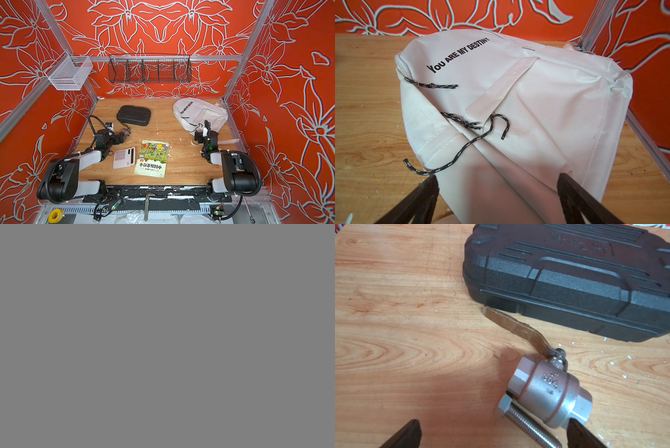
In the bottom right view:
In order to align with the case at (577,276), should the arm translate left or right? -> right
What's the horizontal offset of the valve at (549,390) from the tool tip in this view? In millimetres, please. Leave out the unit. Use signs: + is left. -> -46
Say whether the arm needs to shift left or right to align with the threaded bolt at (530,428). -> right
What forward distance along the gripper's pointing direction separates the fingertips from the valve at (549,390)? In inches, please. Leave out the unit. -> 1
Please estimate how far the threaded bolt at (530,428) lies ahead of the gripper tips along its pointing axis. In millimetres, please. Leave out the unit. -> 24
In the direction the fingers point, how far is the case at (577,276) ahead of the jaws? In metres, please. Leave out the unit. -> 0.10
